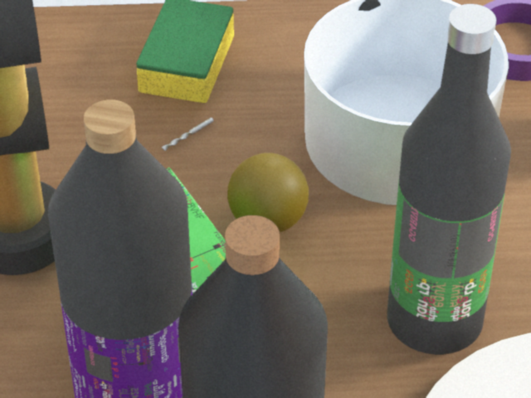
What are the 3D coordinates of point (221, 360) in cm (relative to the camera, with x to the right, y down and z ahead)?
(-2.5, 9.1, 86.4)

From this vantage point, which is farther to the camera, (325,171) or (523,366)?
(325,171)

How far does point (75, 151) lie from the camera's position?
1.33 m

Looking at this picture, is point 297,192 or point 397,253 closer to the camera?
point 397,253

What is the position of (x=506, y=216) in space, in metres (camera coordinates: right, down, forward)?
(0.202, 0.015, 1.277)

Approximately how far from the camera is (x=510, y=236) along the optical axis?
1.26 meters

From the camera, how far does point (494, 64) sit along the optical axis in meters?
1.31

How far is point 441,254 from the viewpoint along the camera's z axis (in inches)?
43.05

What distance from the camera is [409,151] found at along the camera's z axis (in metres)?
1.06

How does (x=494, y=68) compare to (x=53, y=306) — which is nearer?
(x=53, y=306)

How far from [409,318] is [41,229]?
30.2 cm

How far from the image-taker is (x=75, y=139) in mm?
1341

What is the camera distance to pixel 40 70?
1405mm

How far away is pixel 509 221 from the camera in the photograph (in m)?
1.27

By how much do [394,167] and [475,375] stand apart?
20.2 cm

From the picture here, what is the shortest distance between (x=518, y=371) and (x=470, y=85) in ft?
0.83

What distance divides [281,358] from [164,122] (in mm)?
528
